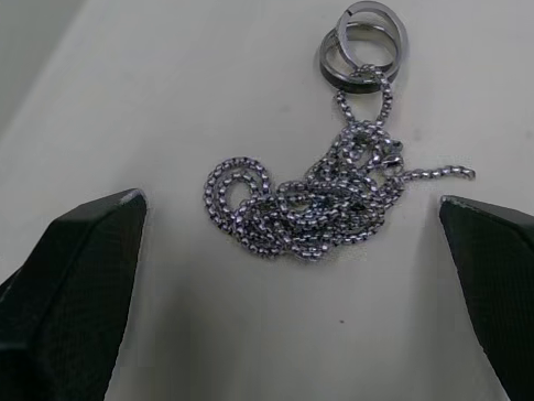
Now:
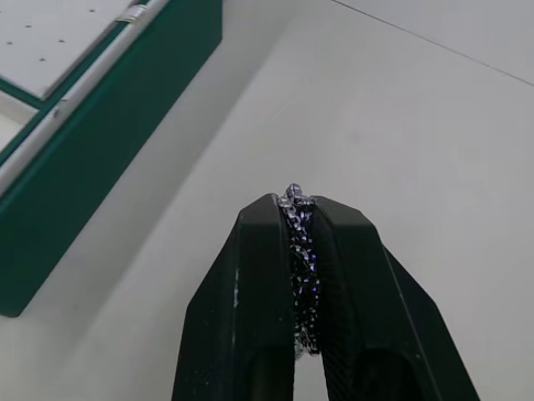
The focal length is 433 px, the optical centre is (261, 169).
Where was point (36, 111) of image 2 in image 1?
out of view
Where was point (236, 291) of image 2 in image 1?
on the gripper
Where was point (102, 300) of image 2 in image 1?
[4, 174]
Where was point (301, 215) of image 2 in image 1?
on the gripper
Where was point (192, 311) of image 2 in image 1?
on the gripper
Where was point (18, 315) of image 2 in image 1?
out of view
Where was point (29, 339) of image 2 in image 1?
out of view
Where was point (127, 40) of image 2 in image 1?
out of view
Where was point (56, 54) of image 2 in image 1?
out of view
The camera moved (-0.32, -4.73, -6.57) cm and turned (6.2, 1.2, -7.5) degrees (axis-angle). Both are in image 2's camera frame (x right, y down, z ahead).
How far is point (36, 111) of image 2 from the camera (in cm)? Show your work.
Match in image 1: out of view, so can't triangulate
Depth ≈ 13.7 cm
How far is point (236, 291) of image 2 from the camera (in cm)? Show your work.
Match in image 1: it moves with the camera, so can't triangulate
Depth ≈ 6.4 cm
